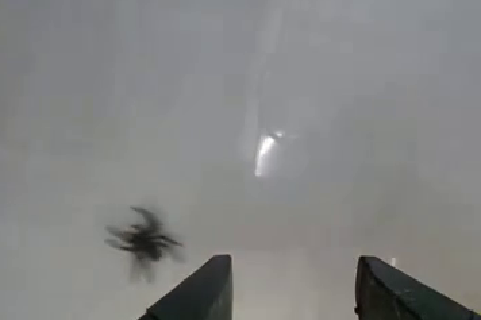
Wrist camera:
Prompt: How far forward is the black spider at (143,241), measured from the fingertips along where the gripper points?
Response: Close to 0.085 m.

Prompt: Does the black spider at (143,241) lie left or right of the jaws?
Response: I'd say left.

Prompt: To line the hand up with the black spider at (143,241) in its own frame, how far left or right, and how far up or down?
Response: Move the gripper 0.065 m to the left and 0.028 m down.

